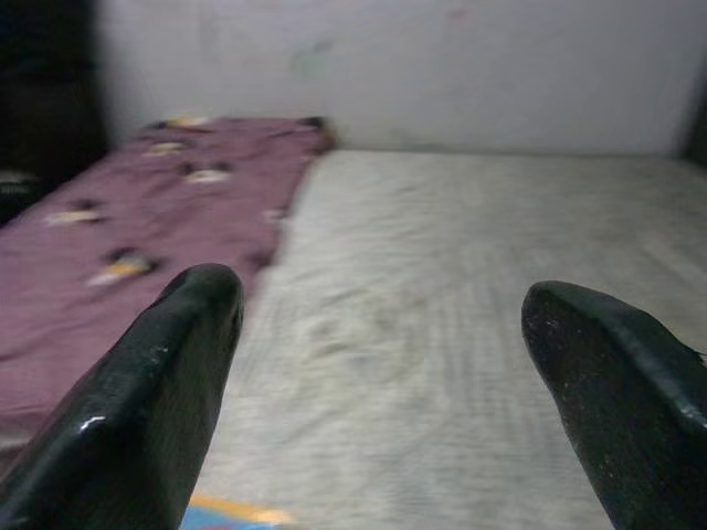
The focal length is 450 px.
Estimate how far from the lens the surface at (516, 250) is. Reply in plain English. Seen from the camera, the surface at (516, 250) lies at a depth of 86.3 centimetres.
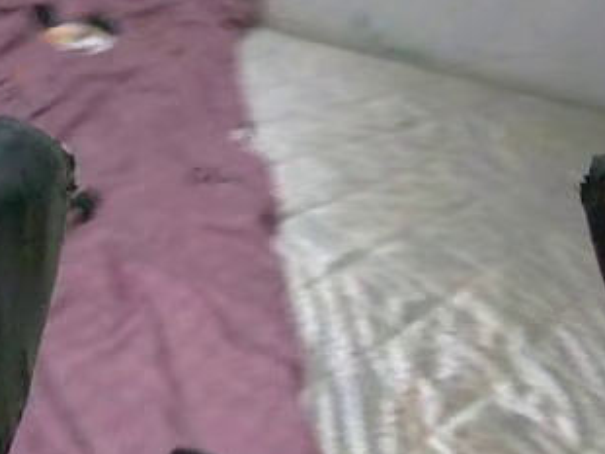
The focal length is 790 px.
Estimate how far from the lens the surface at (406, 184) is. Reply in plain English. Seen from the camera, the surface at (406, 184) lies at a depth of 103.7 centimetres.
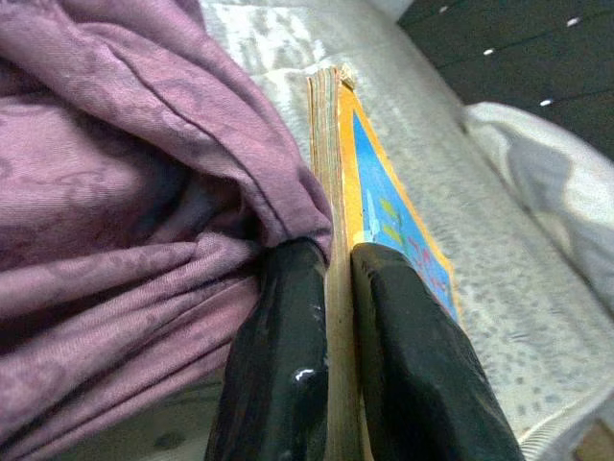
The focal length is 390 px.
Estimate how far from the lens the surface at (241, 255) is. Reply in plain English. Seen from the camera, the surface at (241, 255) lies at a depth of 8.6 centimetres.
